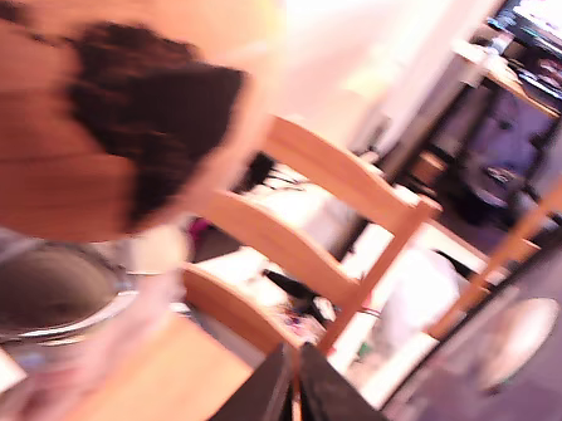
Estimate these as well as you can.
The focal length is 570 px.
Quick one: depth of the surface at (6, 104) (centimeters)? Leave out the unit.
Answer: 26.3
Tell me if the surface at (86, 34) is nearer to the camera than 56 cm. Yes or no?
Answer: yes
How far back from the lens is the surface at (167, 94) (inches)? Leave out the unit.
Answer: 11.1
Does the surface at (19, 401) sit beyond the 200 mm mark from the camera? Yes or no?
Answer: yes
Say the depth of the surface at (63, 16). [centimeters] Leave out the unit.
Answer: 25.1
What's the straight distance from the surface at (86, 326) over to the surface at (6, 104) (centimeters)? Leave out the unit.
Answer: 20.1
